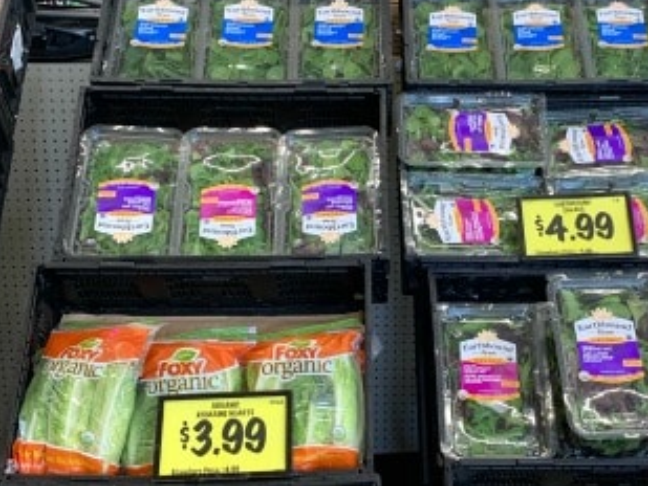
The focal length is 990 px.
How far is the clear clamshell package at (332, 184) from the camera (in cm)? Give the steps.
Opposite edges: (332, 128), (332, 255)
Real size ~ 30.0 cm
Apparent size = 255 - 128 = 127 px
Distance from the camera = focal length * real size / apparent size = 990 * 30.0 / 127 = 233.9 cm
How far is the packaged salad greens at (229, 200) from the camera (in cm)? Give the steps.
Opposite edges: (229, 128), (229, 256)
Real size ~ 30.1 cm
Apparent size = 256 - 128 = 128 px
Distance from the camera = focal length * real size / apparent size = 990 * 30.1 / 128 = 232.8 cm
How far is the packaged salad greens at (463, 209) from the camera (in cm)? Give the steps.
Opposite edges: (400, 189), (542, 189)
Real size ~ 34.1 cm
Apparent size = 542 - 400 = 142 px
Distance from the camera = focal length * real size / apparent size = 990 * 34.1 / 142 = 237.7 cm
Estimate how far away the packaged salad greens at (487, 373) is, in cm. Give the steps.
Opposite edges: (494, 304), (494, 460)
Real size ~ 33.7 cm
Apparent size = 460 - 304 = 156 px
Distance from the camera = focal length * real size / apparent size = 990 * 33.7 / 156 = 213.9 cm
